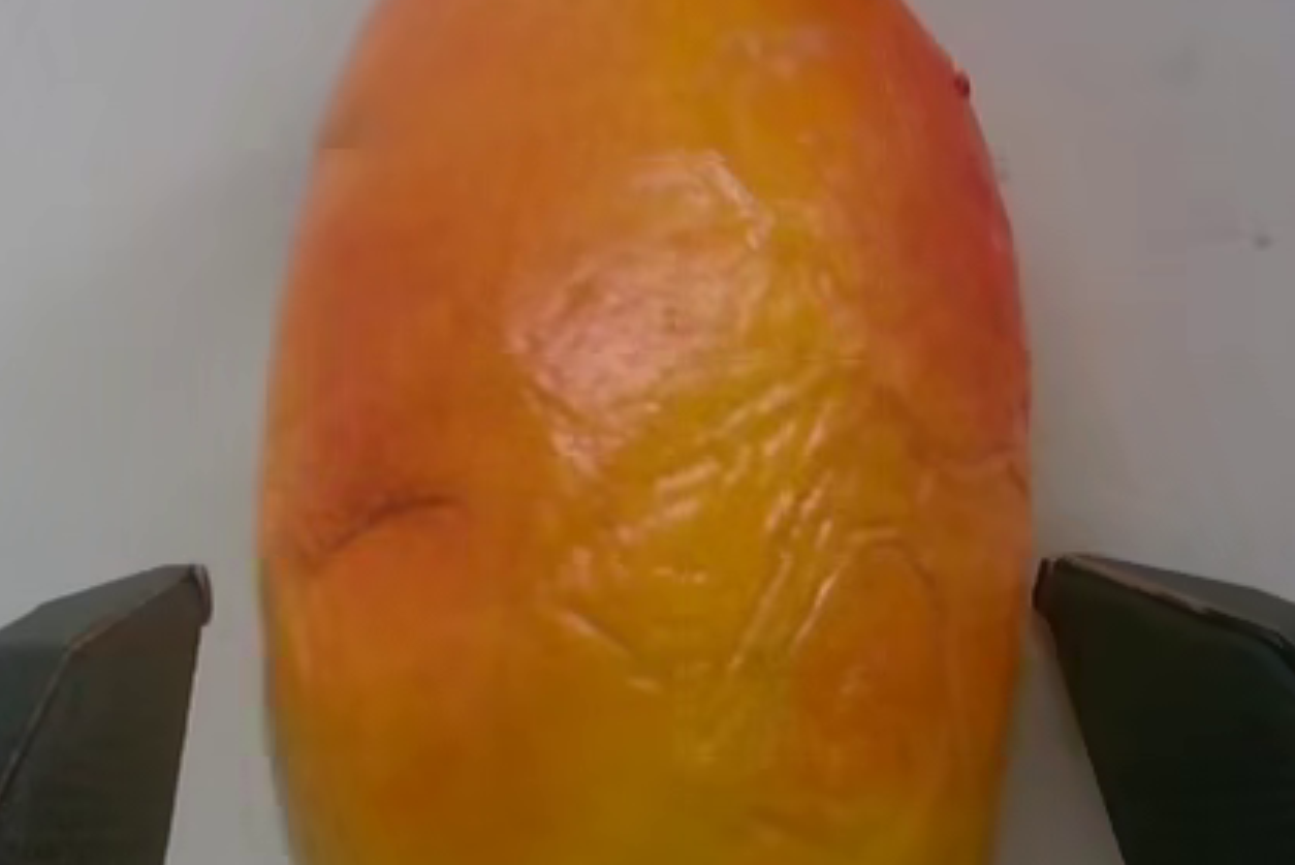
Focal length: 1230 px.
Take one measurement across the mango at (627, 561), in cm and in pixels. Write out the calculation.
Real size ≈ 5.2 cm
Opposite edges: (261, 561), (1027, 561)
Apparent size = 1027 - 261 = 766 px
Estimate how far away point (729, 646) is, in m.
0.067
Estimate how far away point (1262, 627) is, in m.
0.071
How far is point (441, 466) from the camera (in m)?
0.077
